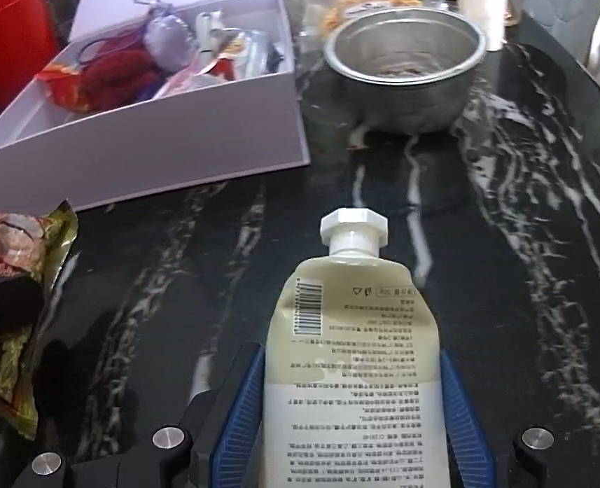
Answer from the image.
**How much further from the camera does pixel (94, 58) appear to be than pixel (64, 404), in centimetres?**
roughly 14.8 cm

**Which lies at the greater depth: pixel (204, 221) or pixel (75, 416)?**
pixel (204, 221)

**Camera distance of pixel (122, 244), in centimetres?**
roughly 22.1 cm

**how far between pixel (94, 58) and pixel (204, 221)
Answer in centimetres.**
roughly 20.2 cm

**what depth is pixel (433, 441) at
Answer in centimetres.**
roughly 9.6 cm

